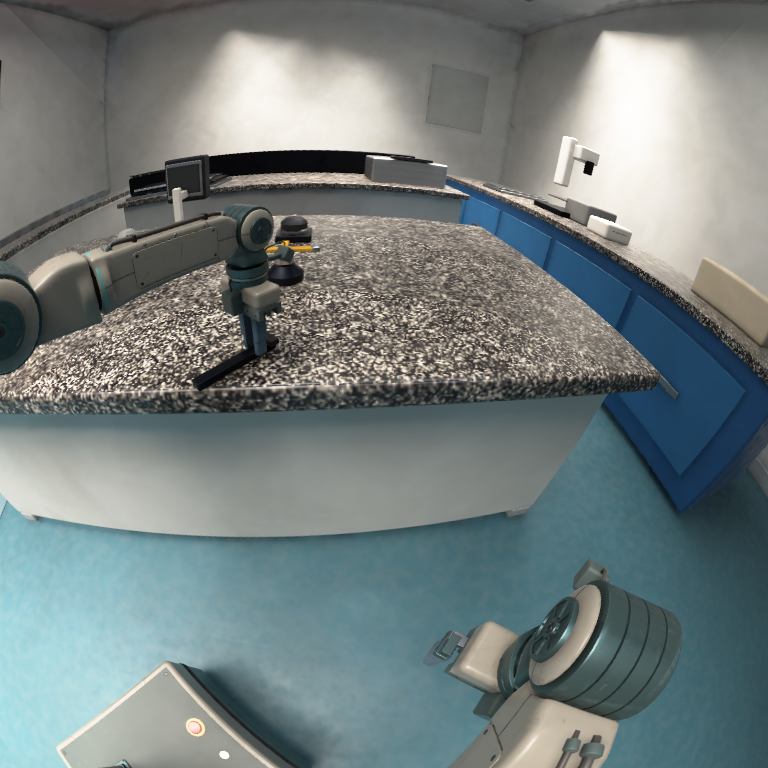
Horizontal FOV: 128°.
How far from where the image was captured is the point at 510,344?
0.710 m

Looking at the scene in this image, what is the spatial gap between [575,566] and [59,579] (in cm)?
198.1

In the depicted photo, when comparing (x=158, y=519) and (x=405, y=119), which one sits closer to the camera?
(x=158, y=519)

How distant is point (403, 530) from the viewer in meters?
1.166

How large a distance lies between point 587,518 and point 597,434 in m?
0.593

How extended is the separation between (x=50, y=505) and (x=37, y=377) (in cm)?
72.7

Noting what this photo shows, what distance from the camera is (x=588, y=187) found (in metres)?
2.963

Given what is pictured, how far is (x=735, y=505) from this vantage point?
4.007 feet

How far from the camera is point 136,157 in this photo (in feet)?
11.364

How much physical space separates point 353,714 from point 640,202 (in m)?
4.033

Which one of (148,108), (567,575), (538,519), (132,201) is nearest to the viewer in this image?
(567,575)

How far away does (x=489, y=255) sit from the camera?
123.5 cm

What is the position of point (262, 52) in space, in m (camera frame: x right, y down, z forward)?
(-1.675, -4.571, 2.959)

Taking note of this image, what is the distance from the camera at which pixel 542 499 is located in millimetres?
1304

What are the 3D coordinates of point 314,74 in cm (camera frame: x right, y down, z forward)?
(-96.5, -429.7, 334.9)

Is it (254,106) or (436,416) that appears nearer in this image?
(436,416)

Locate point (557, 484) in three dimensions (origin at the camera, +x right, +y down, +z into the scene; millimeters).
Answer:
(779, 451, 1368)

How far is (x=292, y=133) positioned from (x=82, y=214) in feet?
10.253

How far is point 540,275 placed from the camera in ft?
3.738

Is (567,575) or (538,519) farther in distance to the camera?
(538,519)

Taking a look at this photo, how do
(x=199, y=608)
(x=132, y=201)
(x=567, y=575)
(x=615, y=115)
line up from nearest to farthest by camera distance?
(x=199, y=608) < (x=567, y=575) < (x=132, y=201) < (x=615, y=115)

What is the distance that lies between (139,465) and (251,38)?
551.1cm

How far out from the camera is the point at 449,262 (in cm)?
109.3
